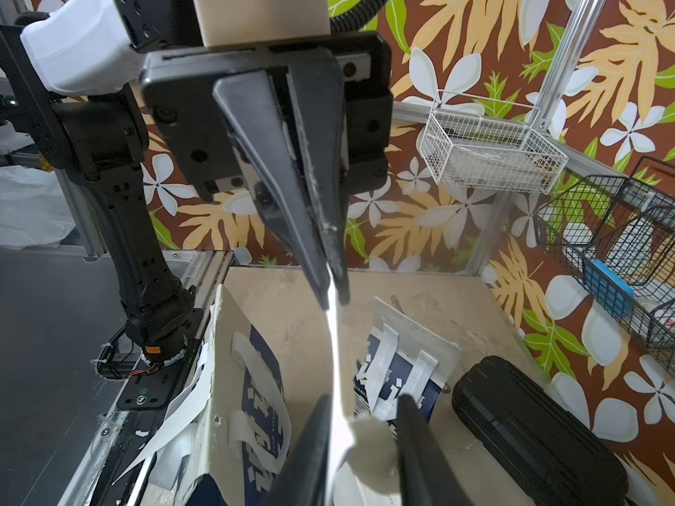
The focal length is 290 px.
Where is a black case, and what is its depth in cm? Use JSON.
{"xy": [554, 457], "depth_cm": 44.1}
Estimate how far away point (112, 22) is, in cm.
21.8
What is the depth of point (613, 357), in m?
0.528
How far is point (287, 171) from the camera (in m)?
0.098
